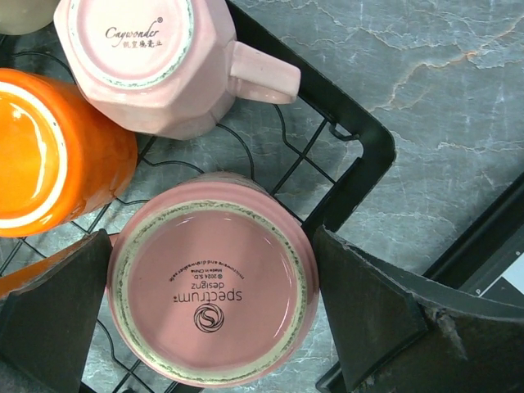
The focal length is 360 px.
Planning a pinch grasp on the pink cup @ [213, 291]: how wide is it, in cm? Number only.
7.7

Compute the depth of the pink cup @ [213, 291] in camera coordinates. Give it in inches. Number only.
5.2

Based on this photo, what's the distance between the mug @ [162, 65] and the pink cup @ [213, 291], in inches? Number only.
3.4

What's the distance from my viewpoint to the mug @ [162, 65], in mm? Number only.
133

